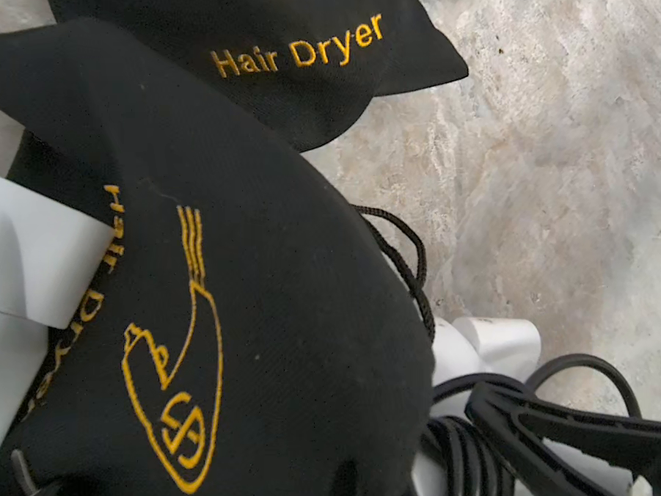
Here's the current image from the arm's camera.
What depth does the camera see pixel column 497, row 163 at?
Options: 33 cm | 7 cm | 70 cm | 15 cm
33 cm
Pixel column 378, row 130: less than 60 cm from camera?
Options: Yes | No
Yes
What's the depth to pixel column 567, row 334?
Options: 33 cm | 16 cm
33 cm
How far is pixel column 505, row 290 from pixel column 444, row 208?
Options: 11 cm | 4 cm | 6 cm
6 cm
